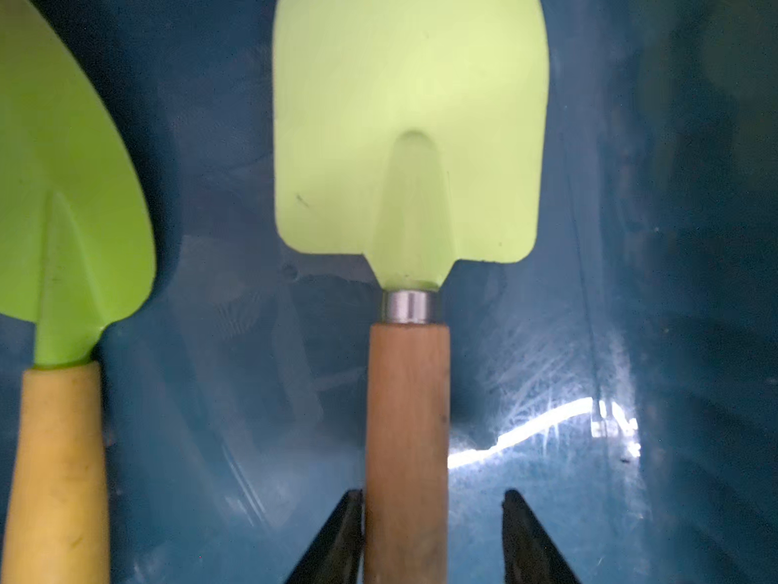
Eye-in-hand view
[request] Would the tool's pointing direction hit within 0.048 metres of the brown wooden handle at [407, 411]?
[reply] Yes
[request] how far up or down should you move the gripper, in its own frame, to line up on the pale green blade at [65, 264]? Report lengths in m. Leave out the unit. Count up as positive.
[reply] +0.049
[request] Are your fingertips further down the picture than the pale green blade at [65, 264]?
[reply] Yes
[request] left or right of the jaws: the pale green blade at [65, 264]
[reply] left
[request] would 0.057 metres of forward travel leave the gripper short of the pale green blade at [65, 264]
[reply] No
